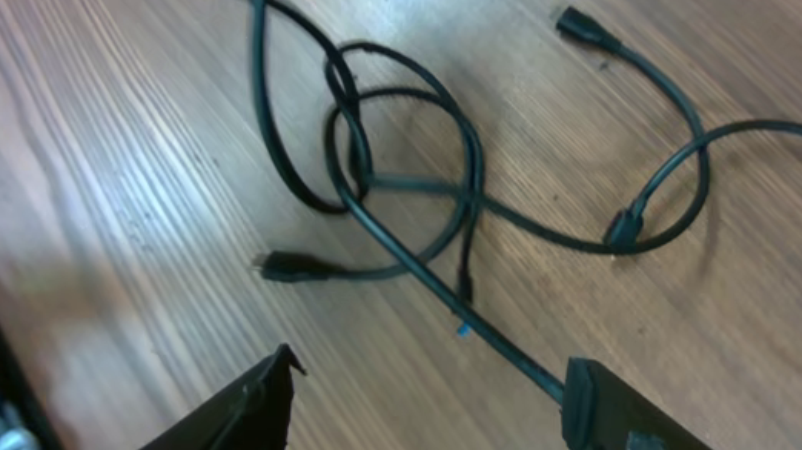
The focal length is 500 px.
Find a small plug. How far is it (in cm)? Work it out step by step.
Position in the image: (578, 25)
Endpoints: (559, 16), (620, 50)
Size in pixels = sqrt((620 - 559)**2 + (50 - 16)**2) = 70 px
Actual size ~ 4.1 cm
Depth = focal length * actual size / size in pixels = 500 * 4.1 / 70 = 29.3 cm
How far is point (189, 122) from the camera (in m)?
0.364
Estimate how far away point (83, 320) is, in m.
0.374
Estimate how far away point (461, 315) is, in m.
0.303
